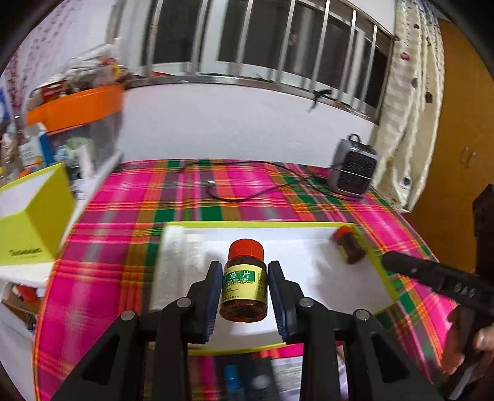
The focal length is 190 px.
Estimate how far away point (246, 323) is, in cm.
17.0
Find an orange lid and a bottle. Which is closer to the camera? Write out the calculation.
Orange lid: at (244, 247), depth ≈ 13.2 cm
Bottle: at (246, 273), depth ≈ 11.0 cm
Compare the depths: 11.0 < 13.2
Closer: bottle
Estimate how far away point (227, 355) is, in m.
0.143
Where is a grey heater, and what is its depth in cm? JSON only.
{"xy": [355, 160], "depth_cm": 36.0}
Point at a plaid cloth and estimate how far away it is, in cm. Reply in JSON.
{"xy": [102, 276], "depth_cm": 17.7}
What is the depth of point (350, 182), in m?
0.391
